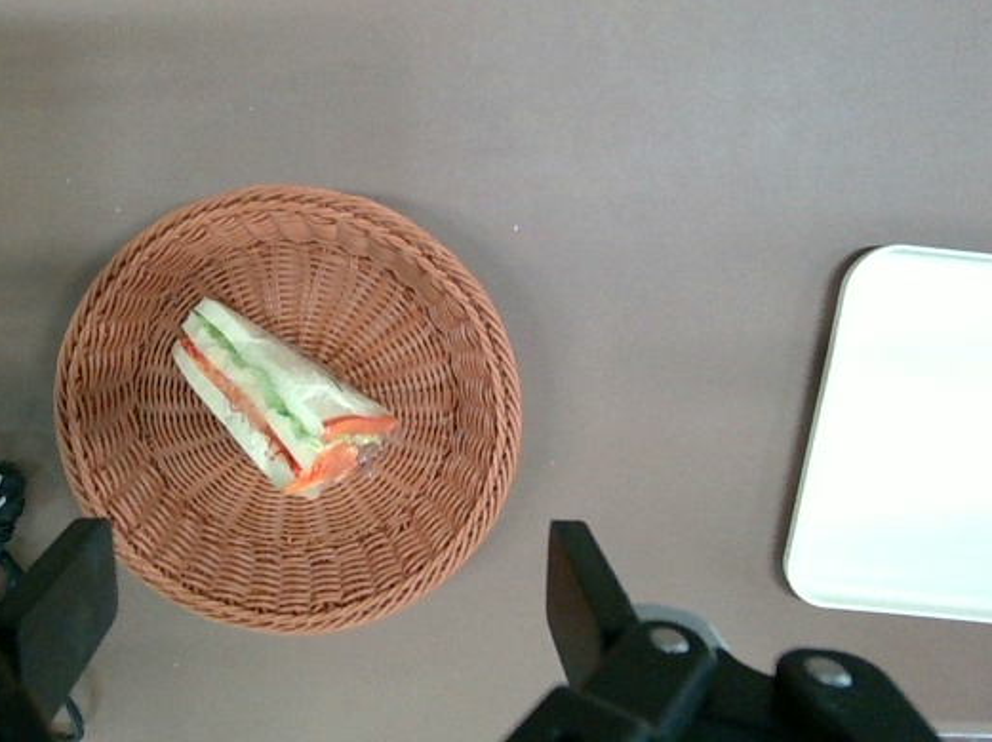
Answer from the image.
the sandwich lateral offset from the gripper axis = left: 0.051 metres
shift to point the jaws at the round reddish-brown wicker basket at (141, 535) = left: 0.152 metres and down: 0.160 metres
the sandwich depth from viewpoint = 0.415 metres
